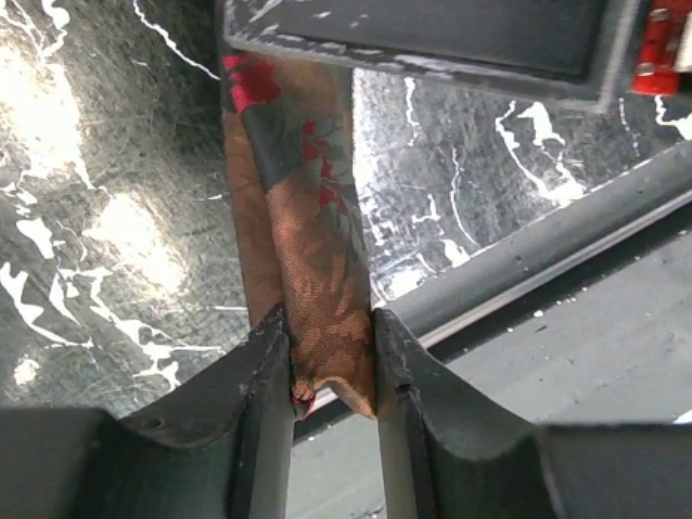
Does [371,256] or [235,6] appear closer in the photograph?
[235,6]

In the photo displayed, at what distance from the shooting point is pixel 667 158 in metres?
0.232

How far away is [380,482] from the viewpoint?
0.273 meters

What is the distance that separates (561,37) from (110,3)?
0.387 feet

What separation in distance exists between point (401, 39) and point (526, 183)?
0.124m

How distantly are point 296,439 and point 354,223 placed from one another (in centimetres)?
14.3

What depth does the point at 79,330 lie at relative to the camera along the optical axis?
0.646 feet

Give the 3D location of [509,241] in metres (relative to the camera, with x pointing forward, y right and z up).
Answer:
(0.231, 0.065, 0.007)

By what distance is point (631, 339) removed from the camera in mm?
270

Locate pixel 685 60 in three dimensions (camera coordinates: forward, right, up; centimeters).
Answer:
(8.9, 5.3, 3.1)

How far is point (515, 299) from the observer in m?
0.254

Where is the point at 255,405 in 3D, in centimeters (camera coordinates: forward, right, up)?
(8.1, -1.3, -2.0)

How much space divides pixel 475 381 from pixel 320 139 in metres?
0.160

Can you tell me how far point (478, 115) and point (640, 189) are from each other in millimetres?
90

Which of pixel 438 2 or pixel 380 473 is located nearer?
pixel 438 2

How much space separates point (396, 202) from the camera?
0.672ft

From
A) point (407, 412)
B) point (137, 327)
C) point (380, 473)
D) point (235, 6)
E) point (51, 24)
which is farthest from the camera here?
point (380, 473)

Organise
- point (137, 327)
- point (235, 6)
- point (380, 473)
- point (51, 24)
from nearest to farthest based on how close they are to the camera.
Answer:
point (235, 6) < point (51, 24) < point (137, 327) < point (380, 473)

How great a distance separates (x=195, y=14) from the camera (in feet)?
0.516

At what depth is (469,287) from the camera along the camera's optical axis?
239 mm

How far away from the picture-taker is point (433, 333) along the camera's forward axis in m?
0.248

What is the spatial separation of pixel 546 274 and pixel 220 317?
139 mm

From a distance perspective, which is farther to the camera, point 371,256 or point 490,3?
point 371,256
